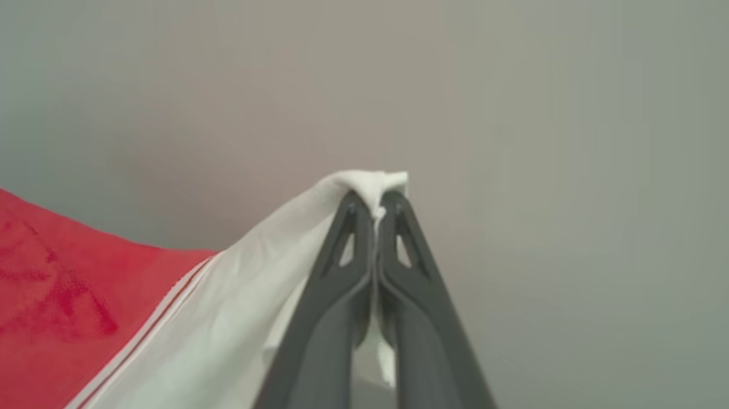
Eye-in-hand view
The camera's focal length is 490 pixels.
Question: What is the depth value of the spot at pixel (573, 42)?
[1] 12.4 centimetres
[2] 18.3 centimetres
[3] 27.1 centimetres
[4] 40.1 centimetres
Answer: [3]

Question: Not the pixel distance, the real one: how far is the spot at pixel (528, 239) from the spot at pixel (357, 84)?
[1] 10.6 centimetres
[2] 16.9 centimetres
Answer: [2]

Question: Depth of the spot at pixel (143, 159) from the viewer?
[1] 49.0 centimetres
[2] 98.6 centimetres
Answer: [1]

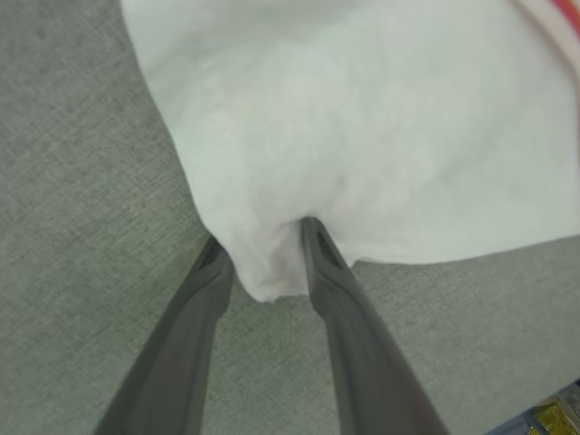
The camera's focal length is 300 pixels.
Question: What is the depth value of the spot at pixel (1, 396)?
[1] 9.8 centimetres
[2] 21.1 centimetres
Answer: [1]

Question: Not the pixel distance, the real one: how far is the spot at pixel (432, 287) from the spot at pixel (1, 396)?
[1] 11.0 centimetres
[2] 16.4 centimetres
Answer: [2]

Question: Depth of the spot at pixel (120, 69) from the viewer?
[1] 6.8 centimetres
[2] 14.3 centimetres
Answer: [1]

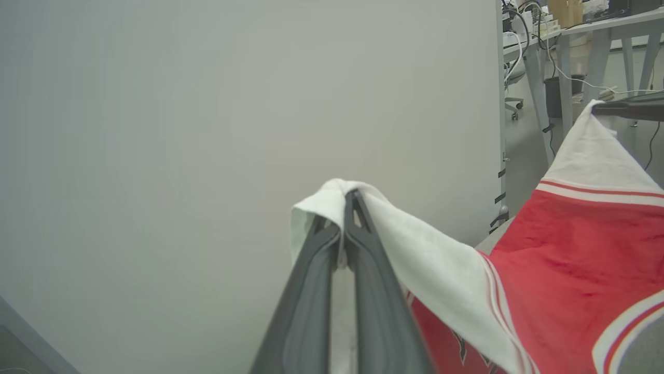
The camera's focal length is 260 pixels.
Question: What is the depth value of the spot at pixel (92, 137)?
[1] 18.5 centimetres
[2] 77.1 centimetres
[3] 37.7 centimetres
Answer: [3]

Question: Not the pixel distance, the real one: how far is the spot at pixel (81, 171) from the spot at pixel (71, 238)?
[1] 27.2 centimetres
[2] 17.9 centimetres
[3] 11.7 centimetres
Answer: [3]

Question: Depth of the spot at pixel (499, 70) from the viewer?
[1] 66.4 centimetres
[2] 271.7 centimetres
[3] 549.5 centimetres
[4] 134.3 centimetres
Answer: [1]

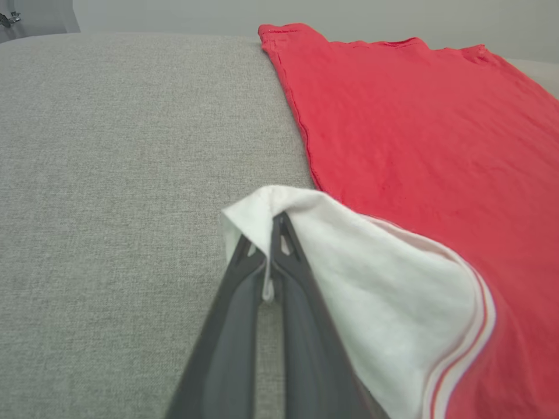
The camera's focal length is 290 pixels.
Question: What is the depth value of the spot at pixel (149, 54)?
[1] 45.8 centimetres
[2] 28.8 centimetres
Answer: [2]

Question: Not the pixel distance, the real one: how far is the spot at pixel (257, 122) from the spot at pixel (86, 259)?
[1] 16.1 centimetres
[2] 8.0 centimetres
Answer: [1]

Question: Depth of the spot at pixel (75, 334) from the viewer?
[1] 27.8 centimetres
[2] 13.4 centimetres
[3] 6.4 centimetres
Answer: [2]

